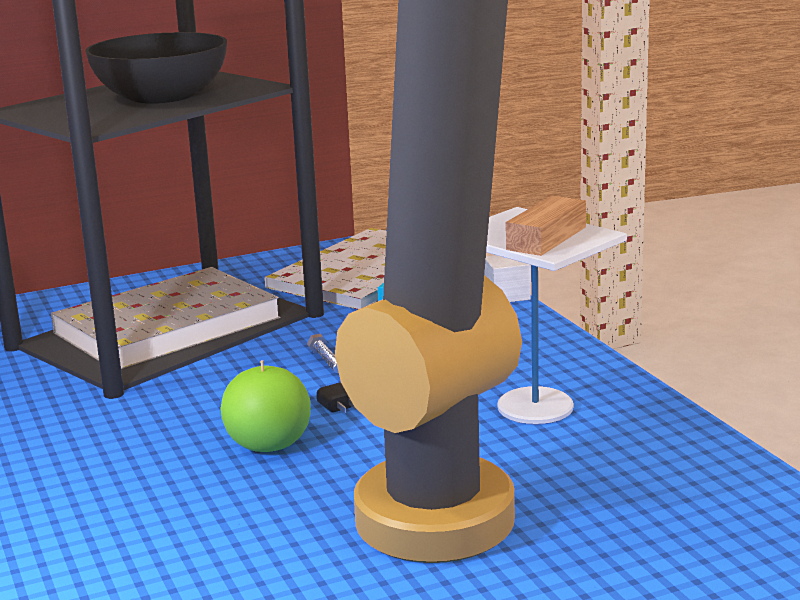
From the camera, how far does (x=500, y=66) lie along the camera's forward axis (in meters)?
0.98

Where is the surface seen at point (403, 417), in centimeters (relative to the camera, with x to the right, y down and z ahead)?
(0.3, 9.1, 106.1)

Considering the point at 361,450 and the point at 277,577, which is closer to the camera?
the point at 277,577

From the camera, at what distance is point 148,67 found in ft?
4.61

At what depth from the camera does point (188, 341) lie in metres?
1.52

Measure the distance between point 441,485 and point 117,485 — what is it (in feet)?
1.05

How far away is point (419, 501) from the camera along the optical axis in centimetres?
110.9

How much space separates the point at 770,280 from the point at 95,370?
3124 millimetres

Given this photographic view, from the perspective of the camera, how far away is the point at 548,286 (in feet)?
13.96

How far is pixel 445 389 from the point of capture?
3.435 ft

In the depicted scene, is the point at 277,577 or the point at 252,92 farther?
the point at 252,92

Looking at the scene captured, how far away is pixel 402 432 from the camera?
1093mm

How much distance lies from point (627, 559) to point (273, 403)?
0.35m

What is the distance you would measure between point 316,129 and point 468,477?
1.11 m

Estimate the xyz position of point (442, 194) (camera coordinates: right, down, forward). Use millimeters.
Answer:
(31, -77, 999)

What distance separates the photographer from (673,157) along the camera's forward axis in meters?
4.98

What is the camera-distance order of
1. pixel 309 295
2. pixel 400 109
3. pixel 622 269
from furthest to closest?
pixel 622 269, pixel 309 295, pixel 400 109
